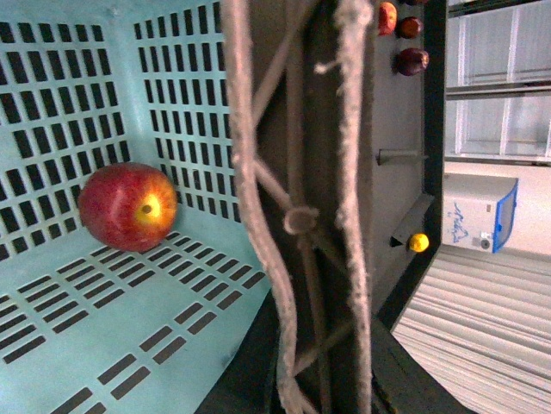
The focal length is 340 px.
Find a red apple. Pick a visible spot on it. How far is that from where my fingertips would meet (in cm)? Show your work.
Where the fingertips would meet: at (305, 283), depth: about 10.2 cm
Red apple: at (126, 200), depth: about 26.5 cm
Forward = object depth - fingertip depth = 26.5 - 10.2 = 16.3 cm
Right of the fingertips: about -12.4 cm
Down from the fingertips: about -3.0 cm
Total distance = sqrt(forward^2 + right^2 + down^2) = sqrt(16.3^2 + (-12.4)^2 + (-3.0)^2) = 20.7 cm
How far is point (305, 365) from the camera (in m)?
0.072
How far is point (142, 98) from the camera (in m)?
0.295
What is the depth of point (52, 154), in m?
0.266
